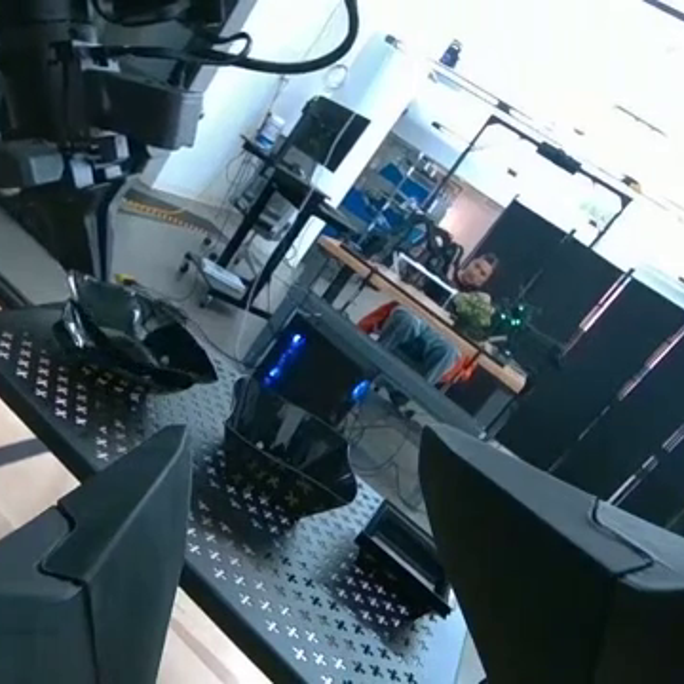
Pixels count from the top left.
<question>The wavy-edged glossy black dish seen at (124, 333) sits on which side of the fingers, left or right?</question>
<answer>left</answer>
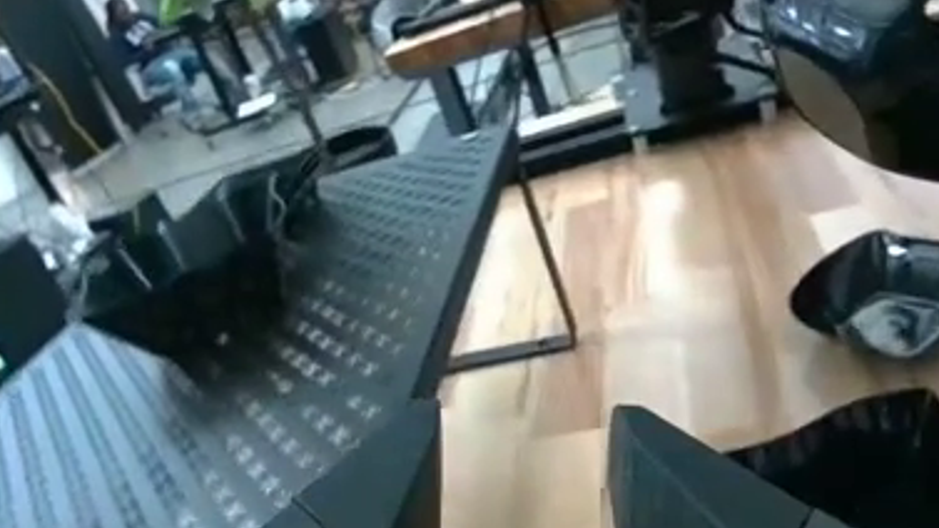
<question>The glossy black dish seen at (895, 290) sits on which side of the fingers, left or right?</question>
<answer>right</answer>
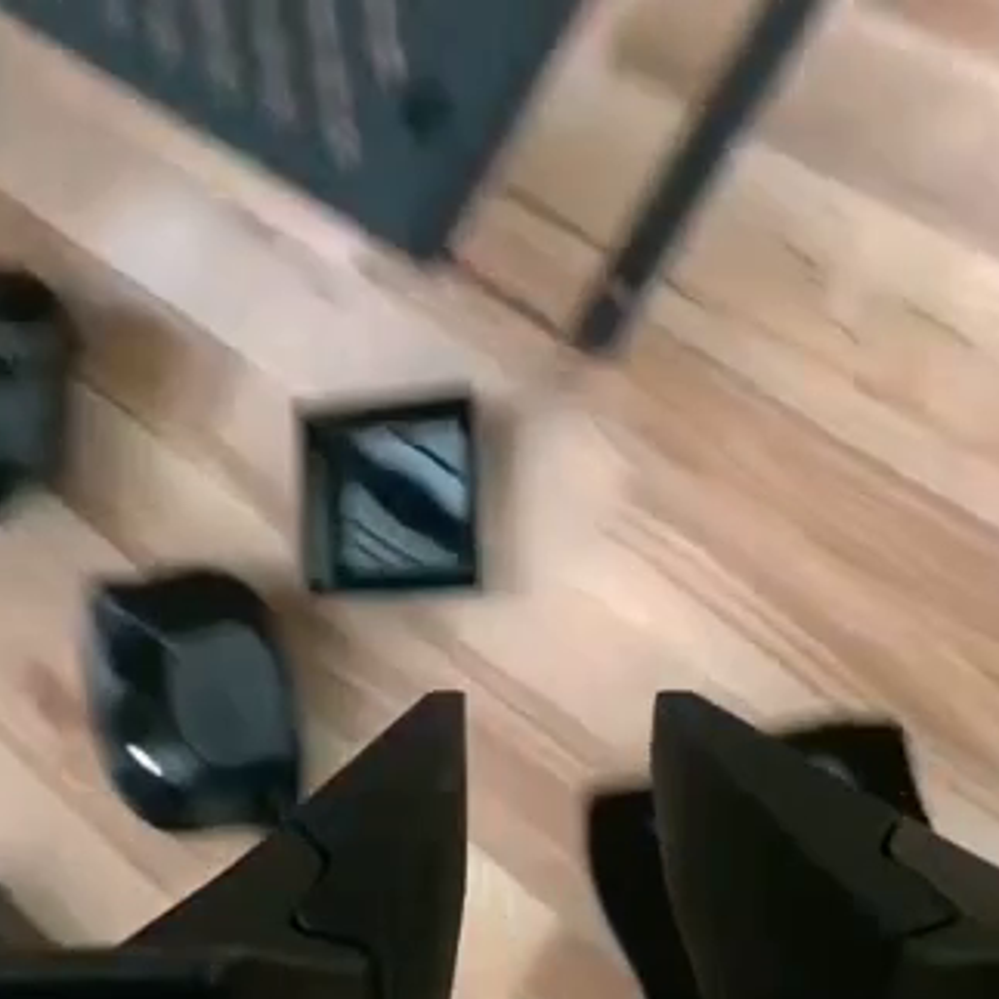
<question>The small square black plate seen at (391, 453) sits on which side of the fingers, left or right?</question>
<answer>left</answer>
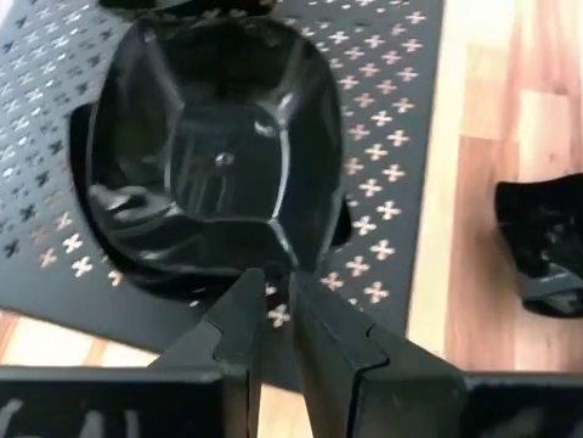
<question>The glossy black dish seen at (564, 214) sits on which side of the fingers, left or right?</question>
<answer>right</answer>
